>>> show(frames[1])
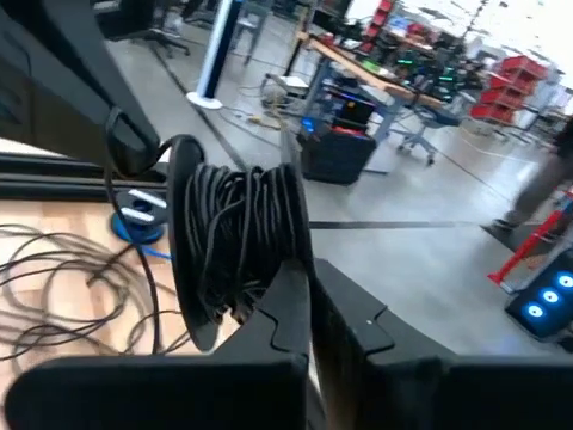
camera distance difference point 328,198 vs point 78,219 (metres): 2.3
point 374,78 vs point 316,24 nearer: point 374,78
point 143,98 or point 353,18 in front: point 143,98
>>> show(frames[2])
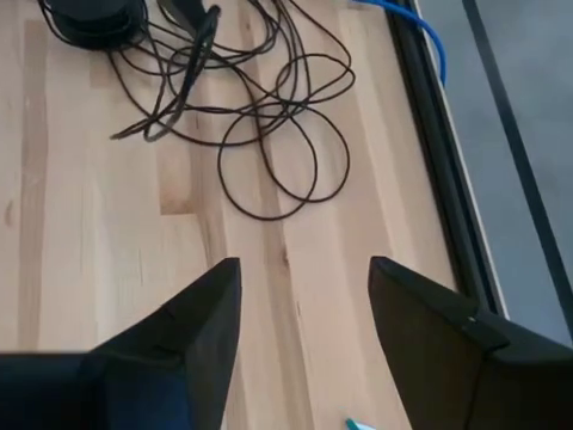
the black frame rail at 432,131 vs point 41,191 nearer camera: point 41,191
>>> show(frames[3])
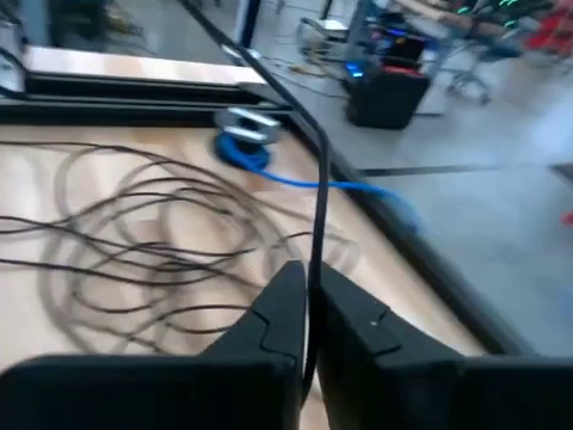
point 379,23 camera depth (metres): 3.0
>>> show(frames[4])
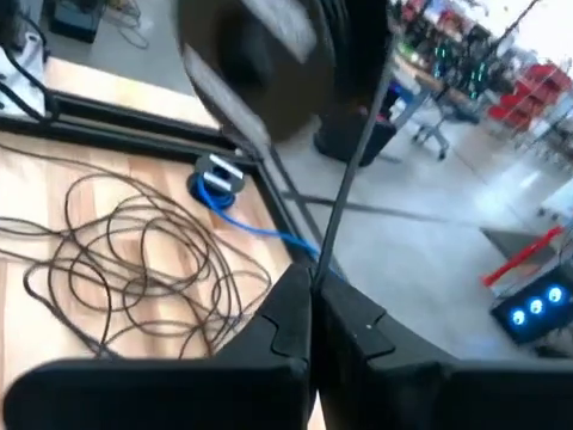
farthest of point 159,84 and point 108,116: point 159,84
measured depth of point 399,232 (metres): 2.6
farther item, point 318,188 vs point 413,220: point 413,220
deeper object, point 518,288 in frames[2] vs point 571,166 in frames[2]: point 571,166 in frames[2]
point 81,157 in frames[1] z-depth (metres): 0.1
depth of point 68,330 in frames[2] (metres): 0.2
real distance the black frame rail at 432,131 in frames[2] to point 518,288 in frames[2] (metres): 1.3
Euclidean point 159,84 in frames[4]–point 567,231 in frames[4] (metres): 2.9
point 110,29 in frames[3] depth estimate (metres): 2.6
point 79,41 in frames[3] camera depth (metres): 2.1
